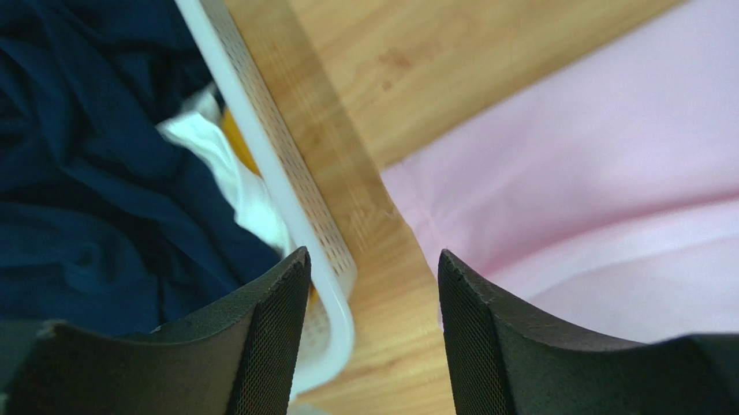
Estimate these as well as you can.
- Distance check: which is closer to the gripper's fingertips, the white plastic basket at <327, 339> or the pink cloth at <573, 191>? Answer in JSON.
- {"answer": "white plastic basket"}
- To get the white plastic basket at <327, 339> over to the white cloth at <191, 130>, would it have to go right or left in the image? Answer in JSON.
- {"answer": "left"}
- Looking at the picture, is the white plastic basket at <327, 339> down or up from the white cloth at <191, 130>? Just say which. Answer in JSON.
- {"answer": "down"}
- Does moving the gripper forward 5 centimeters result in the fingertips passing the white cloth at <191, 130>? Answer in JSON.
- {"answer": false}
